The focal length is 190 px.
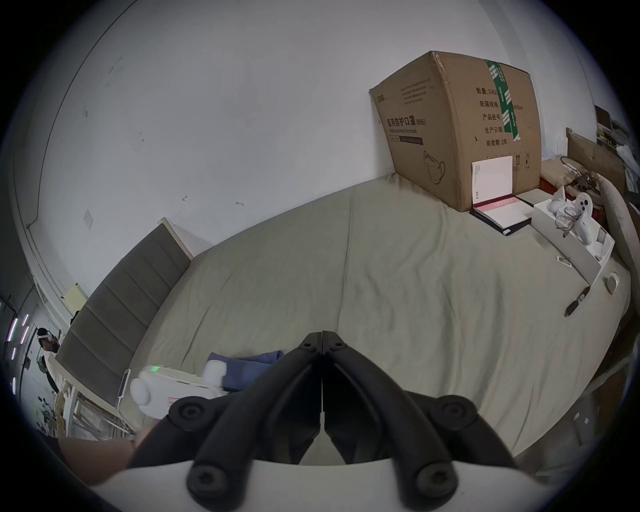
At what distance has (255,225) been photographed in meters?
1.102

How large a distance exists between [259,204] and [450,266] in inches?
40.20

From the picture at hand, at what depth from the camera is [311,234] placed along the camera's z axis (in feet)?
2.364

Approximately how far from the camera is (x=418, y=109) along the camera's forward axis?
17.99 inches

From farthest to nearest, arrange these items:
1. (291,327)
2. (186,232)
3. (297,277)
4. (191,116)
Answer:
(186,232) > (191,116) > (297,277) > (291,327)

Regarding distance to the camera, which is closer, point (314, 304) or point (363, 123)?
point (314, 304)

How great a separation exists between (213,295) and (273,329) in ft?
1.263

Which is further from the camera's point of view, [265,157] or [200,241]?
[200,241]

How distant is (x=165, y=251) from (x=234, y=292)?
829mm

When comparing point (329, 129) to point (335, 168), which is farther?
point (335, 168)

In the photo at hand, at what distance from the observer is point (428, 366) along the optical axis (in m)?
0.233

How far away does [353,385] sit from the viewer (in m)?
0.063

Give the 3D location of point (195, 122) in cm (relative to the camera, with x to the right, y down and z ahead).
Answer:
(-70.9, -76.2, 74.0)

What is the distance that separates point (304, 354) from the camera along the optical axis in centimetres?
8.3

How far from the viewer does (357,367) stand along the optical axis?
0.071 metres

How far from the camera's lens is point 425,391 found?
205 mm

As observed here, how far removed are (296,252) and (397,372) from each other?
0.495 meters

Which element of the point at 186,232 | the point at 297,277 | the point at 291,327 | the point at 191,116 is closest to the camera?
the point at 291,327

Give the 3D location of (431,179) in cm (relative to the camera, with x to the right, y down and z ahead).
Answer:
(42.9, -29.4, 60.5)

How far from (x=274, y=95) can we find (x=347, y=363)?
44.01 inches

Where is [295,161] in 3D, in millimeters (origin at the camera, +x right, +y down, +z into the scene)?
(-131, -515, 944)

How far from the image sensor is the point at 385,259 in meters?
0.459

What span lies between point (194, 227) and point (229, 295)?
0.828 metres
